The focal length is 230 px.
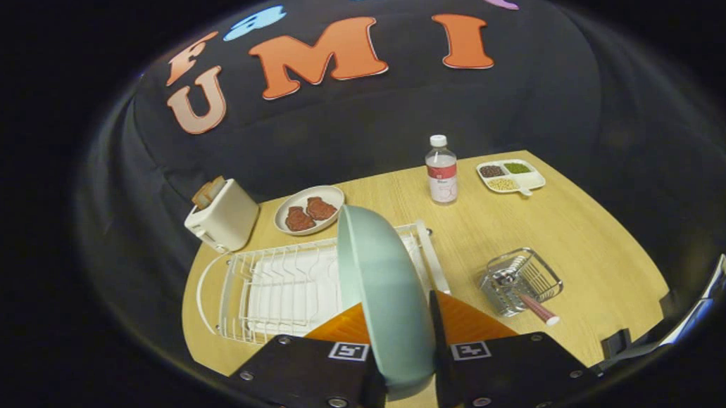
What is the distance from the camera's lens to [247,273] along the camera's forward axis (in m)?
0.48

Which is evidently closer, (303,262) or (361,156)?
(303,262)

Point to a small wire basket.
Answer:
(522, 280)

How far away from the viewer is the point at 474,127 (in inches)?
24.03

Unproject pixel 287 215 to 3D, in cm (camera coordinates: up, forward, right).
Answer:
(-3.5, 62.4, -21.3)

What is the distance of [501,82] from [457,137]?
0.831ft

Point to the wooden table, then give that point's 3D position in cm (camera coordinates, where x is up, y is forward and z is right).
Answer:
[581, 233], at (-6.3, 30.2, 42.9)

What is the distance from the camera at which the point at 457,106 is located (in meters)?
0.57

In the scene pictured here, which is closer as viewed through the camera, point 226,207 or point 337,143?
point 226,207

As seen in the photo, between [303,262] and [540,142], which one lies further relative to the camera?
[540,142]

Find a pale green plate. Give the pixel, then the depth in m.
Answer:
(383,290), 0.086 m

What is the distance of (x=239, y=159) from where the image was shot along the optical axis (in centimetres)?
72.6

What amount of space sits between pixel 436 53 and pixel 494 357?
0.69 m

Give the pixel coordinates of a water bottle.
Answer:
[441, 171]

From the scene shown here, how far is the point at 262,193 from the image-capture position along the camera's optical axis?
2.700ft

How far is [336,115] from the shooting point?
0.62 metres

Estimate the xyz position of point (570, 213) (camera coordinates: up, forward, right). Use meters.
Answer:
(-0.017, 0.350, 0.445)

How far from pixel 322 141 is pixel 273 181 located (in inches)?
10.00

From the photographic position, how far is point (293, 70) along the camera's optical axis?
52.5 centimetres

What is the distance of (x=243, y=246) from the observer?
584 mm

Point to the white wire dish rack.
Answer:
[285,290]

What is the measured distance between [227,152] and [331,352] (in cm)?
84.6

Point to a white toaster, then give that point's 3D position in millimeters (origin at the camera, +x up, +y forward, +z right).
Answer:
(223, 217), at (-32, 524, -368)
